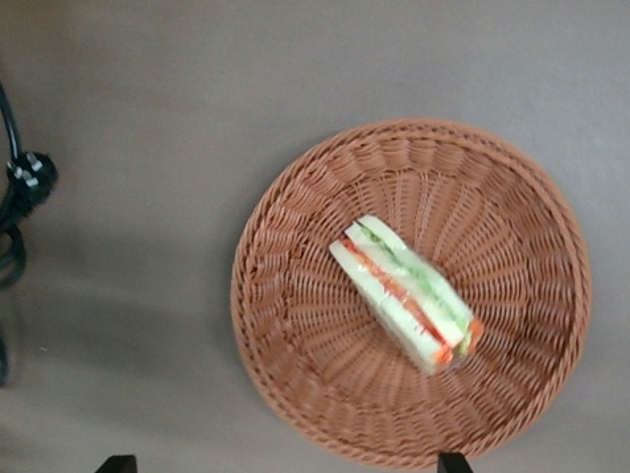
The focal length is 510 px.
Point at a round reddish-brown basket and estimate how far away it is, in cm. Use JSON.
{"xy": [296, 350], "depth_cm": 47.0}
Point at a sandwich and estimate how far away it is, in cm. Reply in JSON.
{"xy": [406, 293], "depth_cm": 37.3}
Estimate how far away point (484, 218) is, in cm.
44.1
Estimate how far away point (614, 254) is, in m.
0.460
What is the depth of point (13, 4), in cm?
42.2
